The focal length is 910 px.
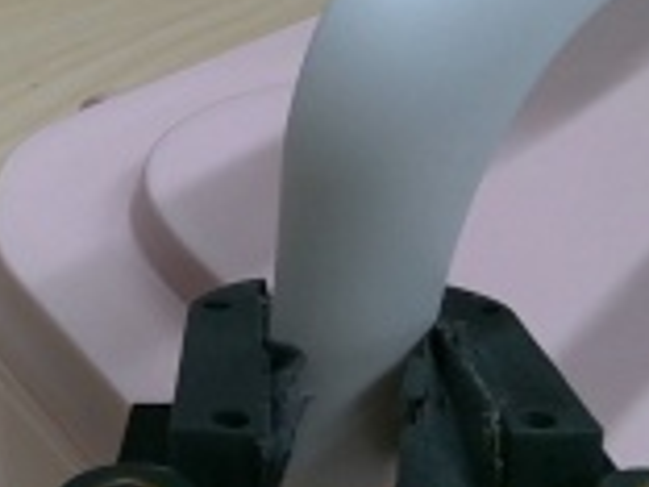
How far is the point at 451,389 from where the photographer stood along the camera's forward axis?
3.51 inches

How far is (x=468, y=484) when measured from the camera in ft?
0.259

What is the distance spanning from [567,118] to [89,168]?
98mm

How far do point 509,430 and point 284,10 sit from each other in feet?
1.300

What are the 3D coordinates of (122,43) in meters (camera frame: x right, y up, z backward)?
(-0.090, 0.087, -0.401)

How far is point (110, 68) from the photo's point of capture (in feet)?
1.272

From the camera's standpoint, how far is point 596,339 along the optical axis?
0.470 feet

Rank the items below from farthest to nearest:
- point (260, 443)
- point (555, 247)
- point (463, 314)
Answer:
point (555, 247), point (463, 314), point (260, 443)

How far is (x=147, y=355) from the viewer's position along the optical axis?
123 millimetres

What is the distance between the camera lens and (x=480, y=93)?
84 millimetres

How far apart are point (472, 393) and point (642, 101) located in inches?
5.30

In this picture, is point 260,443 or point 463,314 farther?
point 463,314

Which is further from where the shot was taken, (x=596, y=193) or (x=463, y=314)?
(x=596, y=193)

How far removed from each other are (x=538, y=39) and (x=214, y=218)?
6.4 cm

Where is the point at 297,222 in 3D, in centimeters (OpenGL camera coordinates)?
(-0.3, 0.2, -8.9)

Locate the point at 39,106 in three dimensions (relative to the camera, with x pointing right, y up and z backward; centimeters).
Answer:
(-11.5, 5.5, -36.1)

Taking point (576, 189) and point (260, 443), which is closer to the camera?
point (260, 443)

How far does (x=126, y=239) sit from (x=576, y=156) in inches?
3.63

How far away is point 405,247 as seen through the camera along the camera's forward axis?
0.292 ft

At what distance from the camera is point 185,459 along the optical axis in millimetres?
76

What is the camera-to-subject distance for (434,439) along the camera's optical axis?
3.28 inches

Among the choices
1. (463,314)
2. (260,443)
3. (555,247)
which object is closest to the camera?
(260,443)

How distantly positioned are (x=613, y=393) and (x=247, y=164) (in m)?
0.068
